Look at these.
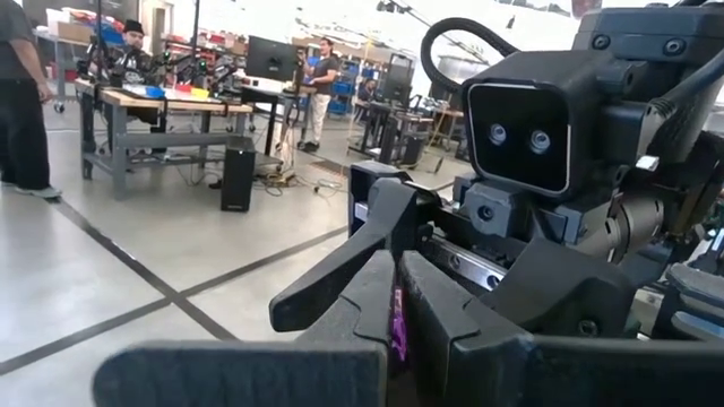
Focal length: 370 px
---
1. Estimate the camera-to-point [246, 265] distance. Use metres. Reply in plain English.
That's 2.53 m.
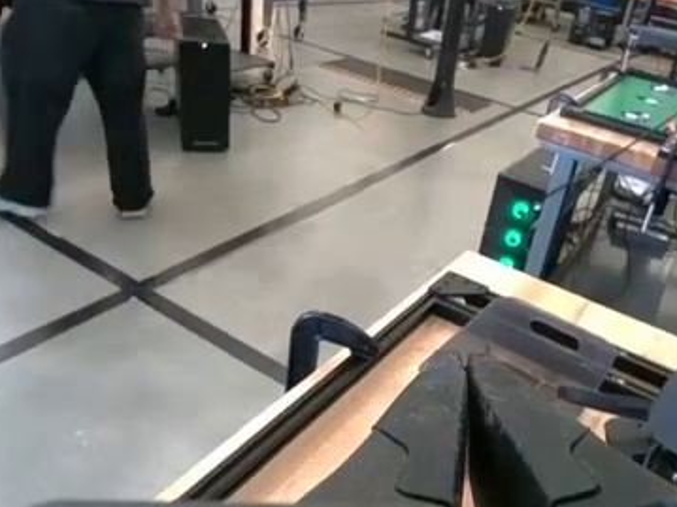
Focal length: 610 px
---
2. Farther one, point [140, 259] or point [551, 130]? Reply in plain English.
Looks like point [140, 259].
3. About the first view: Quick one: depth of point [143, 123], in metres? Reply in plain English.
Roughly 3.30 m.
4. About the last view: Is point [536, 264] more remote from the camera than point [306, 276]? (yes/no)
no
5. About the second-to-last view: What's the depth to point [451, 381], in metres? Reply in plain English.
Point [451, 381] sits about 0.06 m away.
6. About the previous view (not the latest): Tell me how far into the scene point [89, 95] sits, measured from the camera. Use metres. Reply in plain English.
That's 3.03 m.
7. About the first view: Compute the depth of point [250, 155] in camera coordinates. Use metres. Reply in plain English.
Close to 3.16 m.
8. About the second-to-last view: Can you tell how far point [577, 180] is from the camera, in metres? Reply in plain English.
Approximately 0.13 m.
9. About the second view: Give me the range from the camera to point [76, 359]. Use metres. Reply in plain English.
Somewhere near 1.90 m.
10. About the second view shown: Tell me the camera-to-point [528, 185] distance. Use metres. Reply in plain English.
Close to 2.08 m.
